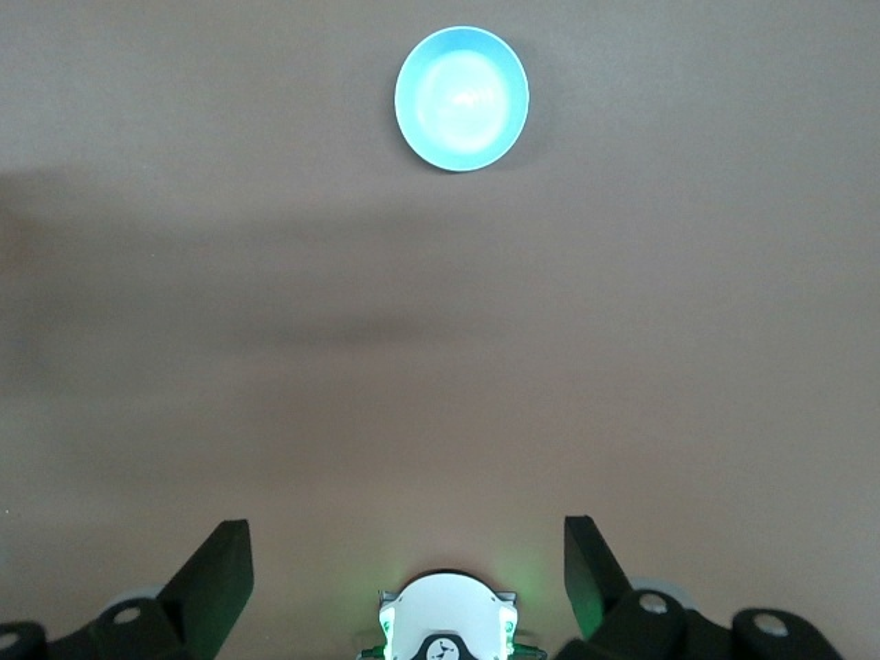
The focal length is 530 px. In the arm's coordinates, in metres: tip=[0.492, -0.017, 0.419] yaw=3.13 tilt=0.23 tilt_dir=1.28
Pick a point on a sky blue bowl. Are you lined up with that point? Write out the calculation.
Sky blue bowl: at (462, 85)
Going straight down, the gripper lands at: (454, 255)
Error right in the image ≈ 0.008 m
Error up in the image ≈ 0.162 m
Image right, in the arm's axes = (cos(yaw), sin(yaw)) = (cos(3.13), sin(3.13)) = (-1.000, 0.012)
Image up, in the arm's axes = (-sin(yaw), cos(yaw)) = (-0.012, -1.000)
Move = error right × image right + error up × image up = 0.008 × (-1.000, 0.012) + 0.162 × (-0.012, -1.000) = (-0.010, -0.162) m
New position = tip + move = (0.492, -0.017) + (-0.010, -0.162) = (0.482, -0.179) m
Length of the move = √((-0.010)² + (-0.162)²) = 0.162 m
Lined up (within 0.02 m)? 0.162 ≥ 0.02, so no
